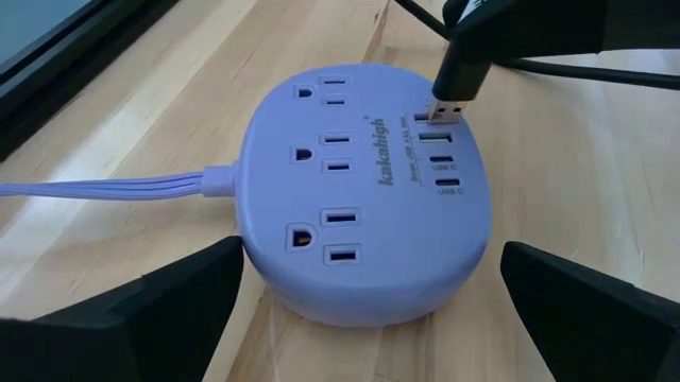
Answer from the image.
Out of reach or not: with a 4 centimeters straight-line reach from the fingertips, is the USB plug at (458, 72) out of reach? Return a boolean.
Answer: True
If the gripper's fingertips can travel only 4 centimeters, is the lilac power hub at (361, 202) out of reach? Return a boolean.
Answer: False
